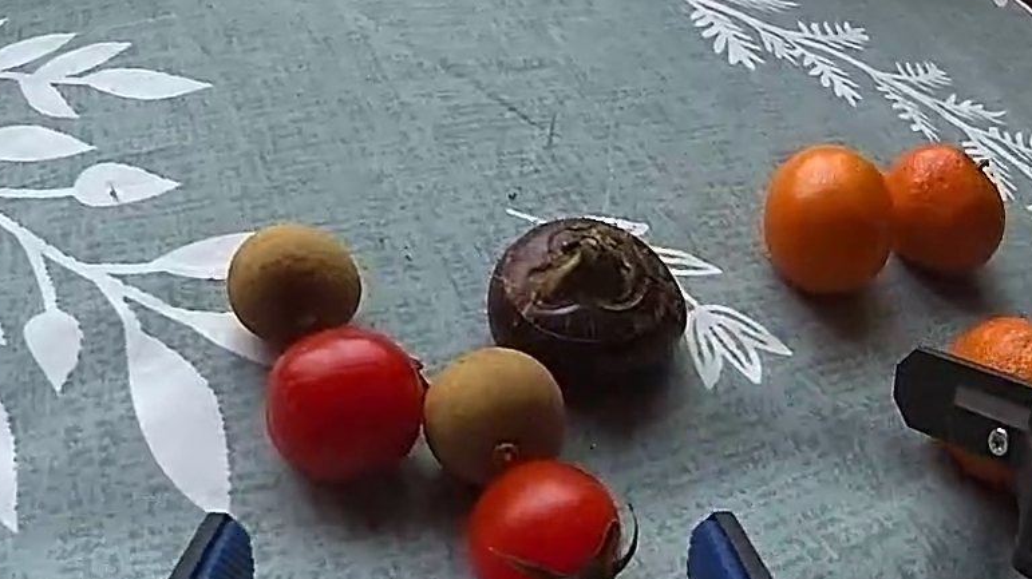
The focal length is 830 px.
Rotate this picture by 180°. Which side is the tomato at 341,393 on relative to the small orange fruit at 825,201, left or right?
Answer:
right
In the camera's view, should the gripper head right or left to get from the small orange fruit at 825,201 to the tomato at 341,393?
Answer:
left
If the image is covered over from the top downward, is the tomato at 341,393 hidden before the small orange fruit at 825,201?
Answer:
no
